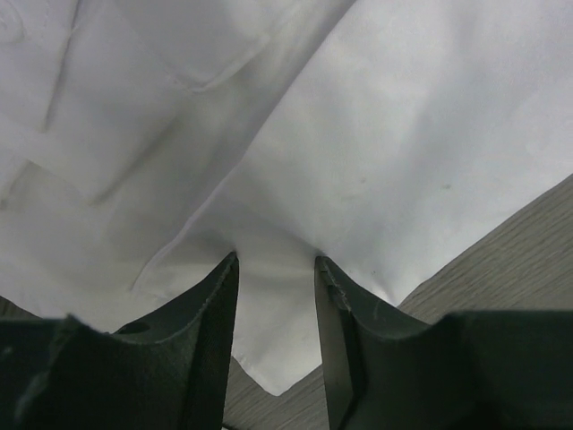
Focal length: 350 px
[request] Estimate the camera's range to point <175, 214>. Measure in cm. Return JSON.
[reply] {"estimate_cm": 13.3}
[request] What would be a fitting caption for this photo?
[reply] A dark two-fingered gripper hovers over a rumpled white garment on a grey surface.
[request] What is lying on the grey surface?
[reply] A piece of white fabric that looks like a shirt is lying on the grey surface.
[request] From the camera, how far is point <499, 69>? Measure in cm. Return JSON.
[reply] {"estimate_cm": 10.1}
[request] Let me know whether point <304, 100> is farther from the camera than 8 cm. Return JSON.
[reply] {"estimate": true}
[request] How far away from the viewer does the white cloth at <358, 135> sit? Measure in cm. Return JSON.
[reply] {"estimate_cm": 11.3}
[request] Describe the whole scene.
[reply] A white piece of fabric, which looks like a shirt, is spread loosely with folds and creases across most of the view. It rests on a grey surface that shows at the lower right and along the bottom. Two dark gripper fingers reach in from the bottom edge.
